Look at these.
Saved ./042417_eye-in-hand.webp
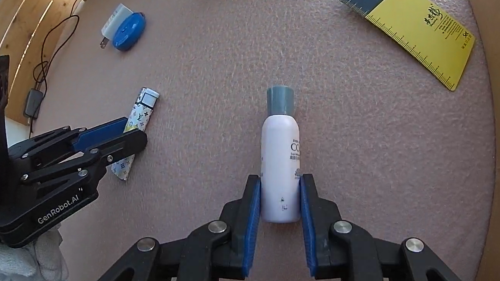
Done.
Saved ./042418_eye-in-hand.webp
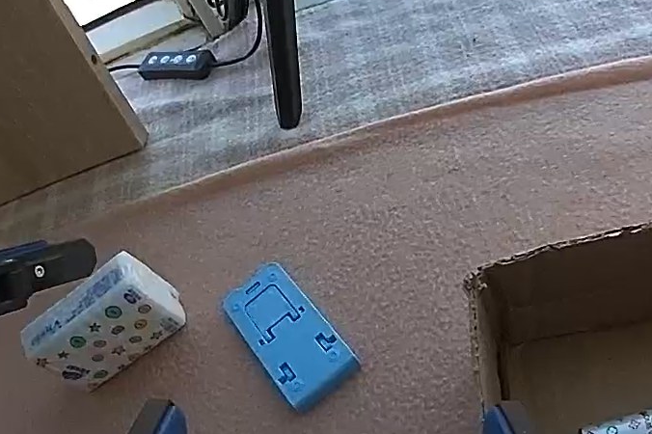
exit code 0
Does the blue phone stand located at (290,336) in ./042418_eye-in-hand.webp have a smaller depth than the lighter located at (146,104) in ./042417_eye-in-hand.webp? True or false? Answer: False
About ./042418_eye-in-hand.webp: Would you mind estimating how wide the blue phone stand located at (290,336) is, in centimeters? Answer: About 3.8 cm
